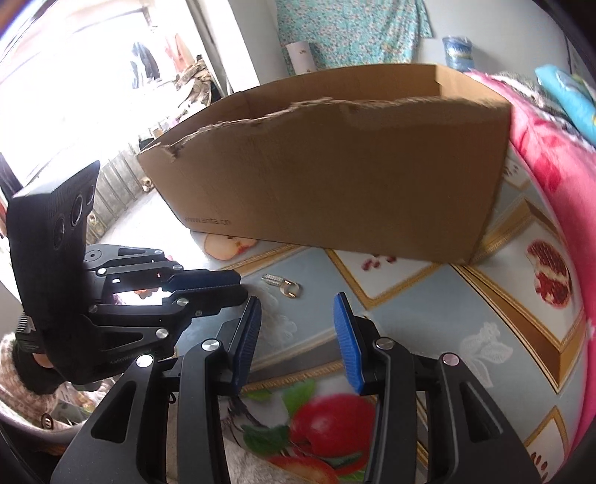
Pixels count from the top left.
[INFO] Euclidean distance the surface at x=287, y=136 to the surface at x=401, y=232: 9.1 cm
[INFO] the surface at x=251, y=230 to the surface at x=361, y=428 depth separation: 11.5 cm
[INFO] the surface at x=212, y=145 distance to camera: 13.7 cm
